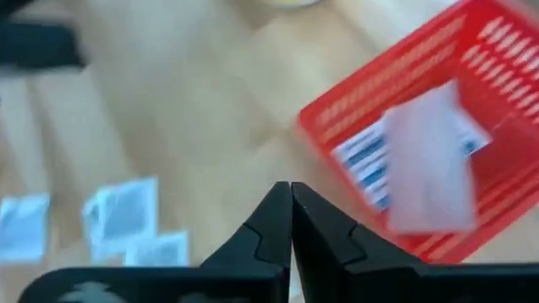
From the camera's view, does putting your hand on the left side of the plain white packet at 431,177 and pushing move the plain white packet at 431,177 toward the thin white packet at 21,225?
no

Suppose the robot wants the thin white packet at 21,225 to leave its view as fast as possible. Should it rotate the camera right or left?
right

